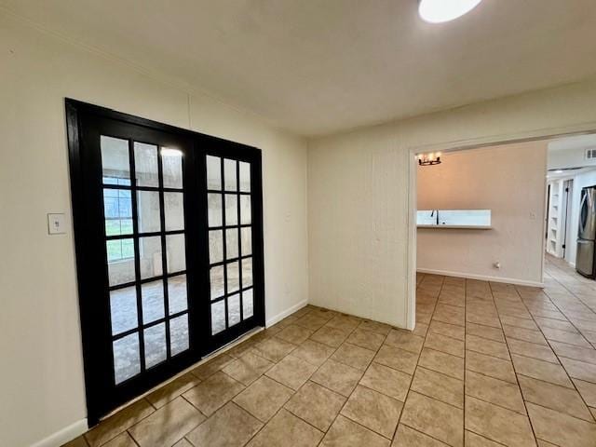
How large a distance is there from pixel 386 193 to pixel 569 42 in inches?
70.0

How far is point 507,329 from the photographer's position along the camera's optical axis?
2.89m

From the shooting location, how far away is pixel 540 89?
2.17 metres

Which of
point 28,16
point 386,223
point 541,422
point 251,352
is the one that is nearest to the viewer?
point 28,16

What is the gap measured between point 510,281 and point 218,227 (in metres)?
5.28

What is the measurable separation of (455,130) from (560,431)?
2527 millimetres

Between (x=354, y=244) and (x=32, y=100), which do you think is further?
(x=354, y=244)

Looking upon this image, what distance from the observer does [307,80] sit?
2.01 metres

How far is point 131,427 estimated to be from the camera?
5.41ft

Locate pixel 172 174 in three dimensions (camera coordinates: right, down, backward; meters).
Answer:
(-1.07, -0.42, -2.08)

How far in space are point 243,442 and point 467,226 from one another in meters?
5.16

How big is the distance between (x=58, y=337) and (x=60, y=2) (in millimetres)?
1887

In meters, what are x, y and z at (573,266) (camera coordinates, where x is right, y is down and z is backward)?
(6.29, 0.99, -5.58)

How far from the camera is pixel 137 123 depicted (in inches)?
72.2

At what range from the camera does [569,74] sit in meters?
1.92

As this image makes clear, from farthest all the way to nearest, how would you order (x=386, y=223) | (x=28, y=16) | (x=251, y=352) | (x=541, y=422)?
(x=386, y=223), (x=251, y=352), (x=541, y=422), (x=28, y=16)

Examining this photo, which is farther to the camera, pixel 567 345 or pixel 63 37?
pixel 567 345

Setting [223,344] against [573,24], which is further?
[223,344]

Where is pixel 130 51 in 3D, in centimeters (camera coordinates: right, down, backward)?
(-113, -116, -164)

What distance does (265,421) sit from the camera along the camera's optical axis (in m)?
1.70

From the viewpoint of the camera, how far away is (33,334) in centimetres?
144

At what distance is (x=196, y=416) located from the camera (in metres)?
1.74

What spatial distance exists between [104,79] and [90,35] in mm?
250
